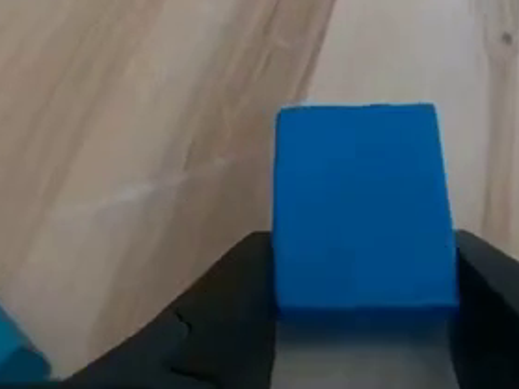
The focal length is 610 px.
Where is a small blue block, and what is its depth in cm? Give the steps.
Location: (363, 244)
Edges: (273, 210), (446, 207)
Size in the image = √((446 - 273)² + (210 - 207)²) = 173 px
Physical size ≈ 2.8 cm
Depth = focal length · physical size / size in the image = 610 · 2.8 / 173 = 9.9 cm
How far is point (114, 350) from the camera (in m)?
0.065
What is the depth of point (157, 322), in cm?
7.1
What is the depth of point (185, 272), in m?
0.116
